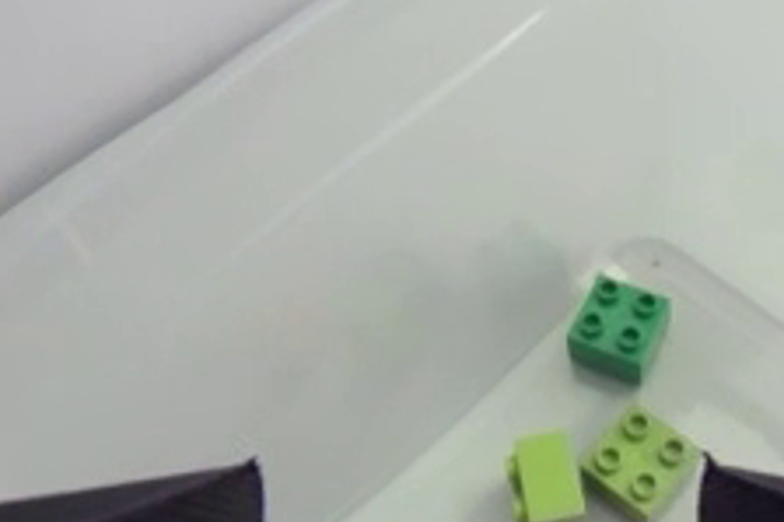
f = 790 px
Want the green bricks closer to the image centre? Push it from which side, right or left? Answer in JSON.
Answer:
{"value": "right"}
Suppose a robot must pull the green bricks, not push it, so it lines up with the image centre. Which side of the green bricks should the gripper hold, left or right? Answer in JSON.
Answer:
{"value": "left"}
